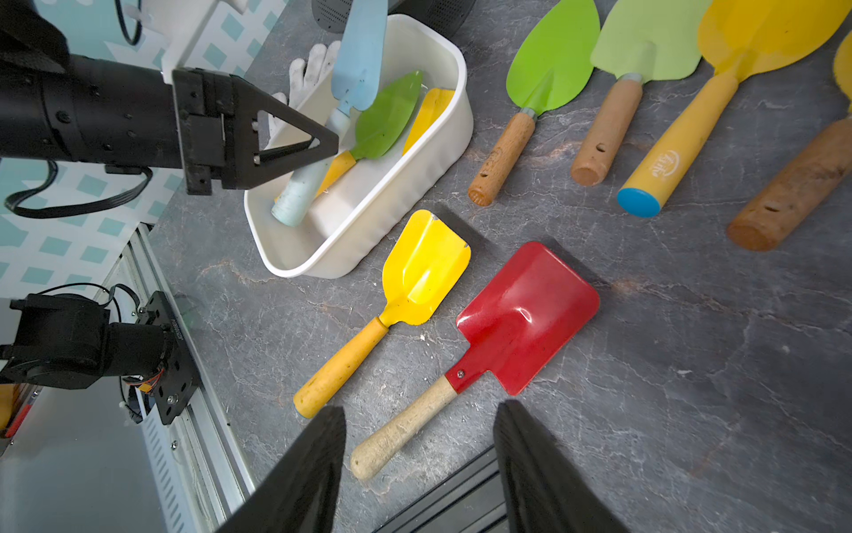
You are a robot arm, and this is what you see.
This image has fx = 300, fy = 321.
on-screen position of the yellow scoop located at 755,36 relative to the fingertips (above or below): Above.
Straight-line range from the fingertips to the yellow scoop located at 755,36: 12.4 inches.
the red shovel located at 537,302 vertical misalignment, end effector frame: Down by 1.4 inches.
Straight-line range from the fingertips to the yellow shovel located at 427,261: 7.0 inches.
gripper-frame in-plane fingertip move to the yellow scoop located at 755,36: Right by 8.9 inches and up by 4.8 inches.
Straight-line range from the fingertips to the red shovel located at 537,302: 6.0 inches.
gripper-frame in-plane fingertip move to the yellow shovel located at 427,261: Right by 0.2 inches and down by 1.3 inches.
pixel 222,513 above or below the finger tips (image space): Below.
